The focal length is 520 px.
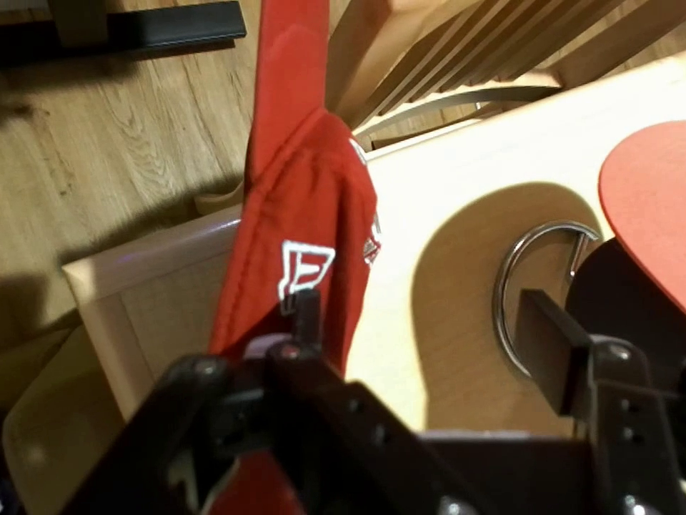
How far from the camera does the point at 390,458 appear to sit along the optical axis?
81 millimetres

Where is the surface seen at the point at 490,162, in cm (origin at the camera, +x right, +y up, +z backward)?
(11.5, 7.5, -41.6)

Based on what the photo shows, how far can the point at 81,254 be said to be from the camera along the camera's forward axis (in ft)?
3.420

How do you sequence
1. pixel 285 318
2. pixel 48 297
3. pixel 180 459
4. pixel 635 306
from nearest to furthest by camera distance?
pixel 180 459 → pixel 285 318 → pixel 635 306 → pixel 48 297

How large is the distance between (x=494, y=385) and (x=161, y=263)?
266 mm

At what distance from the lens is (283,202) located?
0.160m

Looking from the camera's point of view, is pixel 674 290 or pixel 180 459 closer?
pixel 180 459

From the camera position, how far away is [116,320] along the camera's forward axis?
0.316 meters

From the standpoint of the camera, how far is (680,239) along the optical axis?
27.1 cm

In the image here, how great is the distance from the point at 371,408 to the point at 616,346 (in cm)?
6.8

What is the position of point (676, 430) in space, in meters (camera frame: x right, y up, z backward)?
(0.073, -0.038, -0.118)

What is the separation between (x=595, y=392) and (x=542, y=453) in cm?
1.7

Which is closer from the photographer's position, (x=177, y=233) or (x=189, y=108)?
(x=177, y=233)

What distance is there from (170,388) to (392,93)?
482 mm

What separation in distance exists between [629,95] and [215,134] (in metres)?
0.865

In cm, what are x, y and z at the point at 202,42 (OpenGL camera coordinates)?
(-29.5, 45.0, -108.9)

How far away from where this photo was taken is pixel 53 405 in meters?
0.395

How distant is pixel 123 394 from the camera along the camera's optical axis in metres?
0.323

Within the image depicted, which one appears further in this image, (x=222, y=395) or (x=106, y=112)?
(x=106, y=112)

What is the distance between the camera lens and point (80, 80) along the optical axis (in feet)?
3.414

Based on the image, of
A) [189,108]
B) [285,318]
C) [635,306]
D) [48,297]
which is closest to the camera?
[285,318]

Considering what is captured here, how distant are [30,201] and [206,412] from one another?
109.5cm

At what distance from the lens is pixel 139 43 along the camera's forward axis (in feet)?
3.355
